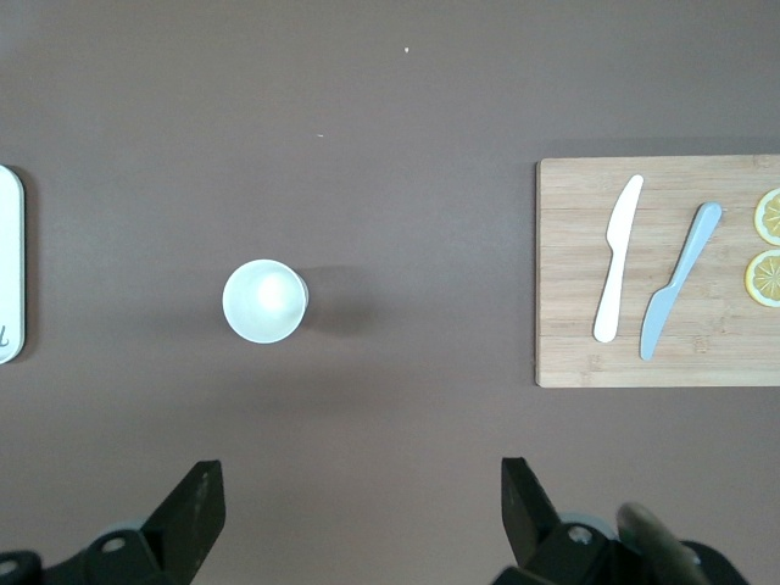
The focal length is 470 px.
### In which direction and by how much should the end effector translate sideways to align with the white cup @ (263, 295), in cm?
Close to 12.4 centimetres left.

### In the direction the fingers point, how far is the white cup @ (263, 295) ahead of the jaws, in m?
Roughly 0.345 metres.

